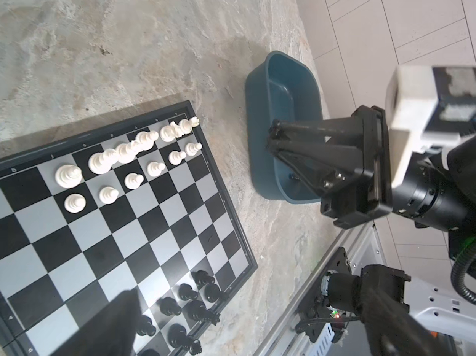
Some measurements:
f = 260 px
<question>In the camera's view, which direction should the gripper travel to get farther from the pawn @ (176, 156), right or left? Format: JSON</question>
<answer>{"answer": "right"}</answer>
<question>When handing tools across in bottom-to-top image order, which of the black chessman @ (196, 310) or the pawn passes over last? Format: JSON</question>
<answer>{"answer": "the pawn"}</answer>
